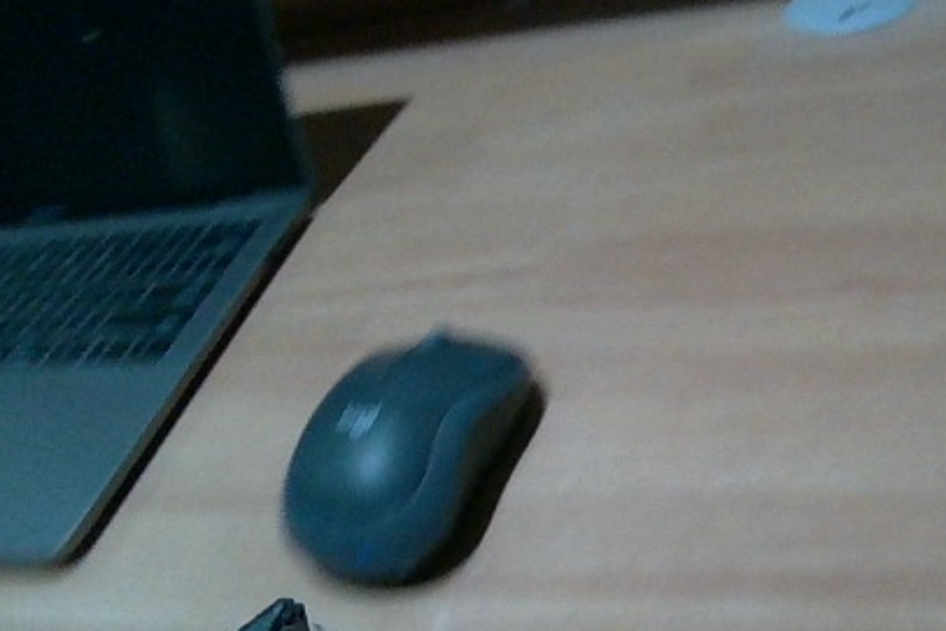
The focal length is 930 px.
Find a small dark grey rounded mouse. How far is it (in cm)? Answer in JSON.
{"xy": [406, 464], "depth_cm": 25.6}
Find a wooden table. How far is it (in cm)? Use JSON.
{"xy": [909, 327], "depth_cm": 32.1}
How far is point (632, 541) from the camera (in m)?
0.273
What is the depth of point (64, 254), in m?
0.449
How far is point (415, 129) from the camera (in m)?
0.508
